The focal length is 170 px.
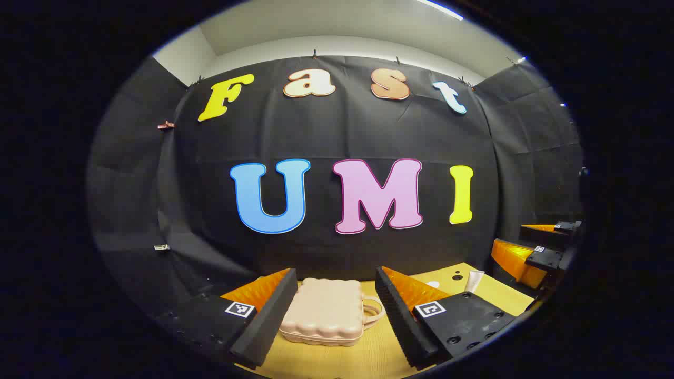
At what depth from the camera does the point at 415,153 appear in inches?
26.89

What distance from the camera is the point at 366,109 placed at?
27.18 inches

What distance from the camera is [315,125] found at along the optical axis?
2.214 ft

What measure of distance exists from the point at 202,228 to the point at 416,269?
1.079 meters

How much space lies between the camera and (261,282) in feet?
0.347

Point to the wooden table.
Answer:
(368,358)

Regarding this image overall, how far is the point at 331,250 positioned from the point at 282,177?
15.66 inches

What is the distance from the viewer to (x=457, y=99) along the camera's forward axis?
729 mm

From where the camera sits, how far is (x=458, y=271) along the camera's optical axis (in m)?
0.625

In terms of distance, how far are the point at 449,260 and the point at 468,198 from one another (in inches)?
15.28

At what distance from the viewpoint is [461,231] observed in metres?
0.684

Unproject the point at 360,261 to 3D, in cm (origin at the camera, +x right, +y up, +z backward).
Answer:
(10.5, -33.8, -66.7)

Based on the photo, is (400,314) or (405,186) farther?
(405,186)

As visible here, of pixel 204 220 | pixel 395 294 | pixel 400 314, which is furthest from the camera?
pixel 204 220

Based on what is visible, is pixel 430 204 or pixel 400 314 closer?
pixel 400 314

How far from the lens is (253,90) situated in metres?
0.672

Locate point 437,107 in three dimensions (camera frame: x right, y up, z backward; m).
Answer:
(0.569, 0.547, -0.712)

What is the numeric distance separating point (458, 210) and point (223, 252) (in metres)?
1.196

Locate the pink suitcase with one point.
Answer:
[324, 318]
